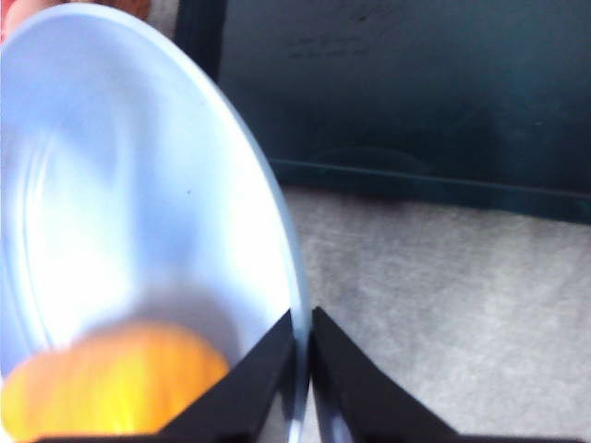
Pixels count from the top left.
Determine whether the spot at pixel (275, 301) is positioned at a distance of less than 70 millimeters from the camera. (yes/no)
no
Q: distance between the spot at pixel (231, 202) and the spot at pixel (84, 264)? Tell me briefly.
That's roughly 93 millimeters.
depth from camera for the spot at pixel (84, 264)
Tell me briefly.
The camera is 188 millimeters from the spot at pixel (84, 264).
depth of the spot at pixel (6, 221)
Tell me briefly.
It's 205 millimeters away.
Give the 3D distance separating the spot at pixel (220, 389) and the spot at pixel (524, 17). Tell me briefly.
About 174 millimeters.
